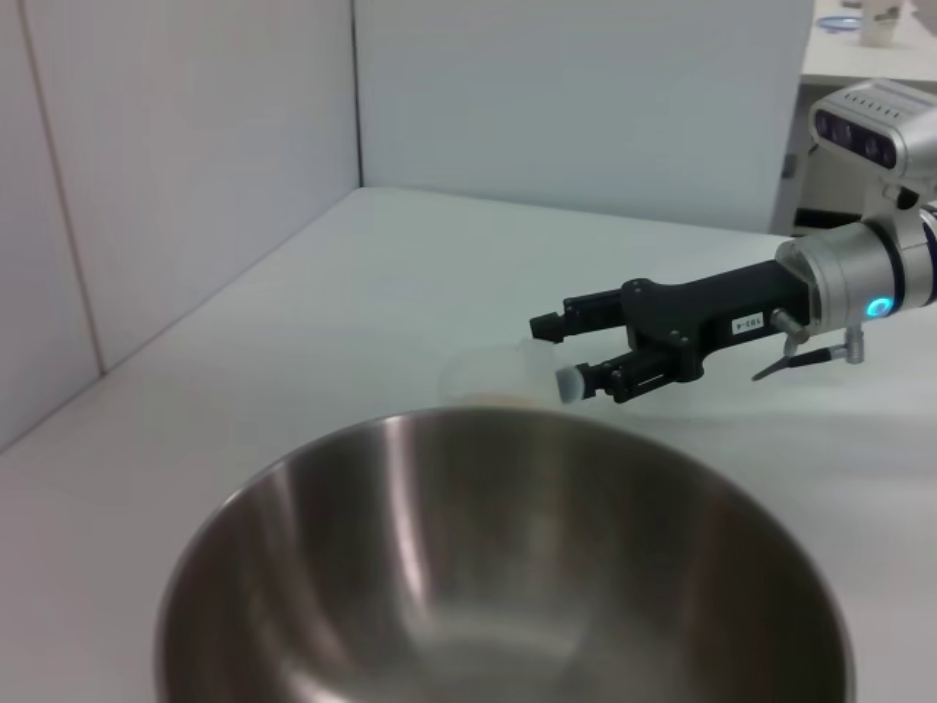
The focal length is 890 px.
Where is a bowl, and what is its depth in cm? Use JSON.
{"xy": [454, 555], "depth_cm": 39.9}
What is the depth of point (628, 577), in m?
0.384
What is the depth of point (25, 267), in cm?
50.2
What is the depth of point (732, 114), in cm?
77.3
